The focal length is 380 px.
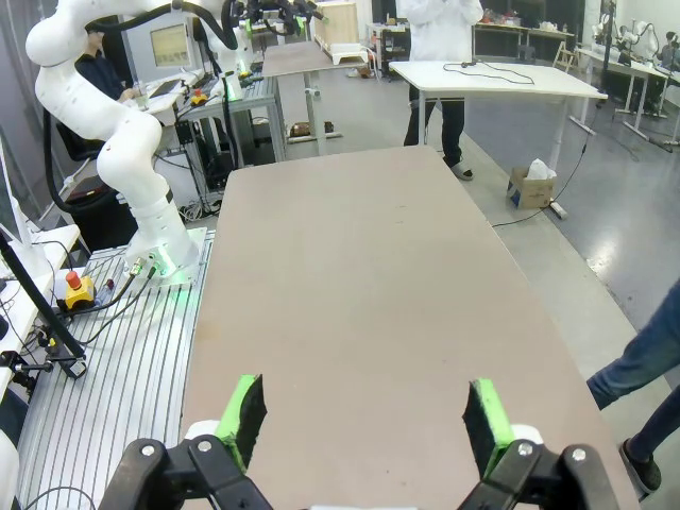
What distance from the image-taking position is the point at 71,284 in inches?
33.42

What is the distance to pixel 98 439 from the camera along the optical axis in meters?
0.61

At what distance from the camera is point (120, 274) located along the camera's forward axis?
97.2 centimetres

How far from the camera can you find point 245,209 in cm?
90.1

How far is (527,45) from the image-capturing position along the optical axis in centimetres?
545.8

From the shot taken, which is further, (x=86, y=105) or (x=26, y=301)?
(x=26, y=301)

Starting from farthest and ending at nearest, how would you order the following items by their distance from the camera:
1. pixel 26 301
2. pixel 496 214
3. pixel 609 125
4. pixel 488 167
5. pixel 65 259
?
1. pixel 609 125
2. pixel 488 167
3. pixel 496 214
4. pixel 65 259
5. pixel 26 301

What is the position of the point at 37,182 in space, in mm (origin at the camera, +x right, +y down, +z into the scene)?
(-3574, -1021, 3442)

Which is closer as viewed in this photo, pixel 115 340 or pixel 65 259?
pixel 115 340

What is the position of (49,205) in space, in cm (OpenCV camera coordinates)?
(-351.2, -75.9, 364.7)

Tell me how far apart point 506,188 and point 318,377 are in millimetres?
2529

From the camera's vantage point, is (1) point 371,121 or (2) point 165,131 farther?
(1) point 371,121

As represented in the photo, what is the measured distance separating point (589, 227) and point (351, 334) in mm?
2331

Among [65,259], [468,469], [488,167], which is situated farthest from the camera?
[488,167]

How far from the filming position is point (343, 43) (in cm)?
213.6

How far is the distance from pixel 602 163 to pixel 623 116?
83.37 inches

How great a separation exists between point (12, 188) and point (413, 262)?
15.045 feet

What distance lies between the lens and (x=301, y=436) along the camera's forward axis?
0.47 meters

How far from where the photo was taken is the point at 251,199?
0.94m

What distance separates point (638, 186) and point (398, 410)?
11.177ft

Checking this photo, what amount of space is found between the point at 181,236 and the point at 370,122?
10.837 feet

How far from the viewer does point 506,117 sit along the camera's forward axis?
368.9cm

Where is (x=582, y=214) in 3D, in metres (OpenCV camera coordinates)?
(1.744, -0.381, 2.288)
